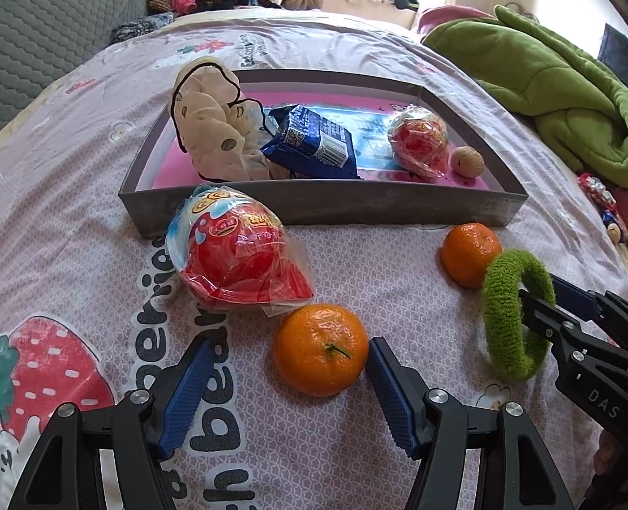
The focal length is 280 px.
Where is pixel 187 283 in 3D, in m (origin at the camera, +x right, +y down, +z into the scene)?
(-0.048, 0.011, 0.096)

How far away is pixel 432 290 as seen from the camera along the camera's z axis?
5.70 inches

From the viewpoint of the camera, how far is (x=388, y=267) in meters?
0.152

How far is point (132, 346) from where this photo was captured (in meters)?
0.107

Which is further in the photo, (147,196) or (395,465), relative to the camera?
(147,196)

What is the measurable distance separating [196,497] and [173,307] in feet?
0.309

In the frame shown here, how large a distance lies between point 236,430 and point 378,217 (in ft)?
0.471

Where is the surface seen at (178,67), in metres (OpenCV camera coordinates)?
(-0.211, -0.309, 0.331)

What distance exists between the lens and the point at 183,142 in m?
0.139

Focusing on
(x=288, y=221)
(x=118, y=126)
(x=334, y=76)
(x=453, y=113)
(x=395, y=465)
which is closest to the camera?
(x=395, y=465)

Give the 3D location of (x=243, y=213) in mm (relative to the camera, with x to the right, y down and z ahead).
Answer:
(-27, -16, 103)

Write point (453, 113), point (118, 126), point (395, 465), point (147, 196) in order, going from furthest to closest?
point (453, 113), point (118, 126), point (147, 196), point (395, 465)

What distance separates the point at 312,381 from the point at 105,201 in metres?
0.189

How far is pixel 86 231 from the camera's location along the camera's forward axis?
0.144 m

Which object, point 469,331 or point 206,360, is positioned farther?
point 469,331

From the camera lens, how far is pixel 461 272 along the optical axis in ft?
0.483

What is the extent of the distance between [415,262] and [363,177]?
0.258ft

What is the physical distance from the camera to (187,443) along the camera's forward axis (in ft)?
0.291

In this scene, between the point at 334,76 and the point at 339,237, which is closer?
the point at 339,237

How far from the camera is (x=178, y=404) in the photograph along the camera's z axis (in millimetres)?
70

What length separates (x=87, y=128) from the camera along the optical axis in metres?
0.218

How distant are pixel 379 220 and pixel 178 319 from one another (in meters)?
0.132

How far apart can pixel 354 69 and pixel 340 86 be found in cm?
14.3
